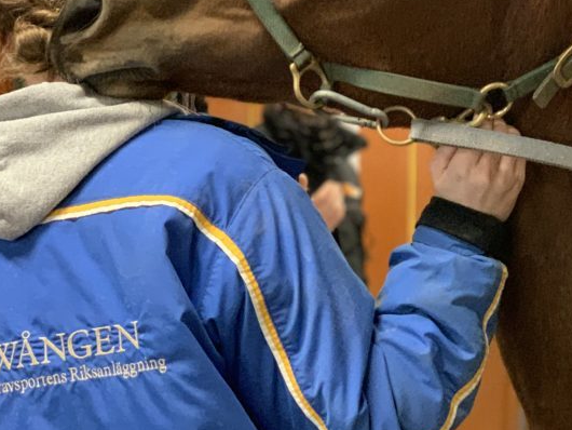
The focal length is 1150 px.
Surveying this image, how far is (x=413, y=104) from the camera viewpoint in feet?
3.82

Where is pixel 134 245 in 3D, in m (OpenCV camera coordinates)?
(-0.13, 0.03, 1.01)

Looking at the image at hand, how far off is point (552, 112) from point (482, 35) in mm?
110

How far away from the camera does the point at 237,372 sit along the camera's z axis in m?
1.05

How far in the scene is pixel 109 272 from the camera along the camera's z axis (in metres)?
1.03

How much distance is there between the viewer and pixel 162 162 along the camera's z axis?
40.9 inches

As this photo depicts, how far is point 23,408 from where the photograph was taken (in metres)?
1.08

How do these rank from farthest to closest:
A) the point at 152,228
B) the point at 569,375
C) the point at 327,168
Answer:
the point at 327,168 → the point at 569,375 → the point at 152,228

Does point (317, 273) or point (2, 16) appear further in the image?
point (2, 16)

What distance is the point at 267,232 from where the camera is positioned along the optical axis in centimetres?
101

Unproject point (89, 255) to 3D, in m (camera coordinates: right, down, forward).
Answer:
(-0.17, 0.04, 1.04)

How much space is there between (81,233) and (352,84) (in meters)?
0.31

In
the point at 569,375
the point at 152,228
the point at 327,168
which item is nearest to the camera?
the point at 152,228

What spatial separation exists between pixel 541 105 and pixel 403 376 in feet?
1.06

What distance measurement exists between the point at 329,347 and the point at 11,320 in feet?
0.96

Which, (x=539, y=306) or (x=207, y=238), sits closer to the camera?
(x=207, y=238)

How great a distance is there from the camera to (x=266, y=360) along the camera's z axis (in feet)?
3.34

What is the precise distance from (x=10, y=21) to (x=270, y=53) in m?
0.27

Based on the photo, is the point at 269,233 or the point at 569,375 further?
the point at 569,375

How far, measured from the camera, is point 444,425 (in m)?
1.04

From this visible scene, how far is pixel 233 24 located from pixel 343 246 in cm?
194

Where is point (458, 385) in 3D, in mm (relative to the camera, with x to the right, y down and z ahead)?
(156, 155, 1041)

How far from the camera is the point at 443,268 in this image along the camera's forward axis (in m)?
1.06
